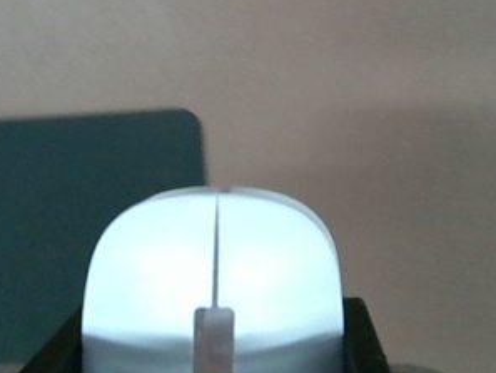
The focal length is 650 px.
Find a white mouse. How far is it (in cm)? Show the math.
Position in the image: (212, 323)
Edge pixels: (84, 343), (341, 343)
Size in the image = 341 − 84 = 257 px
Actual size ≈ 5.3 cm
Depth = focal length × actual size ÷ size in the image = 650 × 5.3 ÷ 257 = 13.4 cm
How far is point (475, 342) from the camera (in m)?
0.311
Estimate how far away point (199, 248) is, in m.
0.132
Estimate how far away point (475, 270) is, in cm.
30.5
